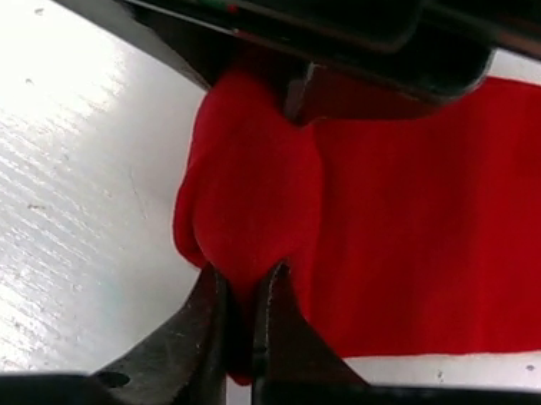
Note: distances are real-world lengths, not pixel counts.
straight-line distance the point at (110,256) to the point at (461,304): 10.2 centimetres
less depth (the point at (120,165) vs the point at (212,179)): the point at (212,179)
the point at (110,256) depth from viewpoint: 15.4 centimetres
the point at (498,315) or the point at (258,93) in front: the point at (258,93)
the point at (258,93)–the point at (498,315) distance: 10.0 centimetres
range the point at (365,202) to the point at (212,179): 5.2 centimetres
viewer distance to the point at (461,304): 16.5 centimetres
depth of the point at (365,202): 16.4 centimetres
